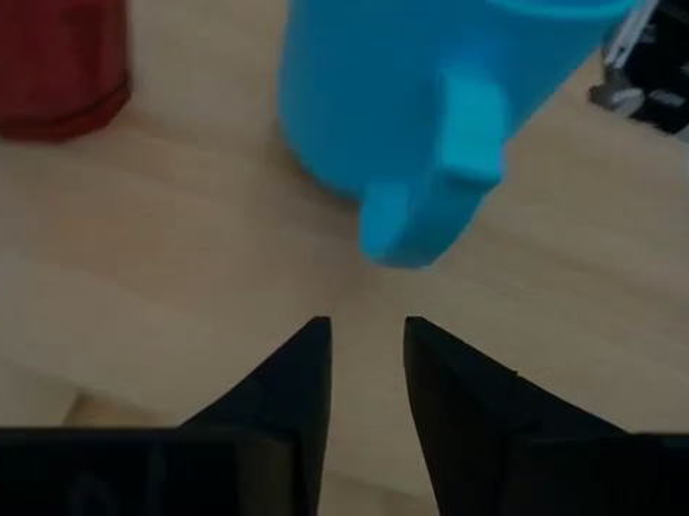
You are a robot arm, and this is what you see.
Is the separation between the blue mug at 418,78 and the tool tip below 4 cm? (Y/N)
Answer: N
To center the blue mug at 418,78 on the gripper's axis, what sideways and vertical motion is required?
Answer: right 1.0 cm, up 5.9 cm
